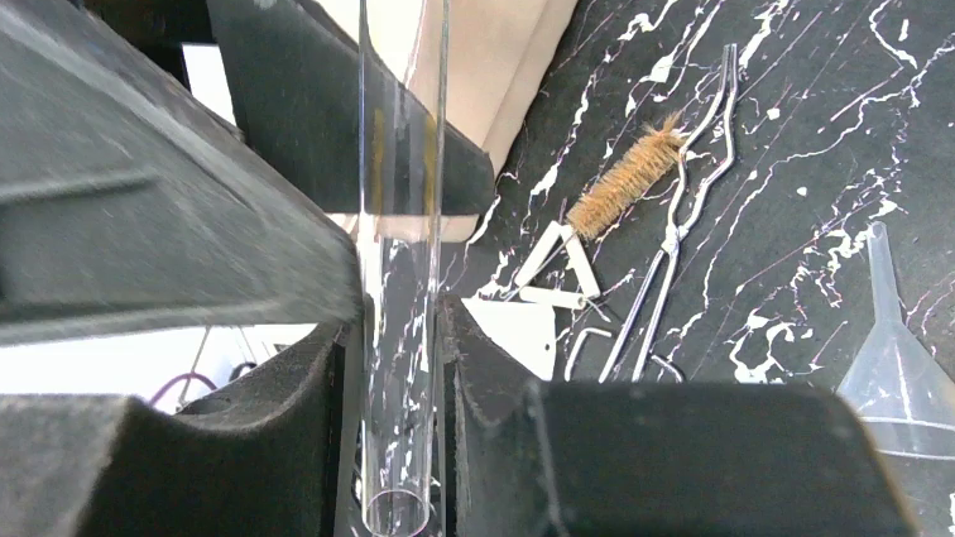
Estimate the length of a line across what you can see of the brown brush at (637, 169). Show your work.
Actual size ≈ 9.1 cm
Edges: (580, 235), (676, 124)
Apparent size = √((676 - 580)² + (235 - 124)²) = 147 px
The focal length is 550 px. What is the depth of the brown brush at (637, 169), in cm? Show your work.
Depth = focal length · actual size / apparent size = 550 · 9.1 / 147 = 34.0 cm
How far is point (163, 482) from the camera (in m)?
0.042
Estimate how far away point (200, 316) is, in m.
0.085
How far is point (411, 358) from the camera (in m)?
0.124
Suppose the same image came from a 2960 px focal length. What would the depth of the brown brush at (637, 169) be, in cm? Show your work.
Depth = focal length · actual size / apparent size = 2960 · 9.1 / 147 = 183.2 cm
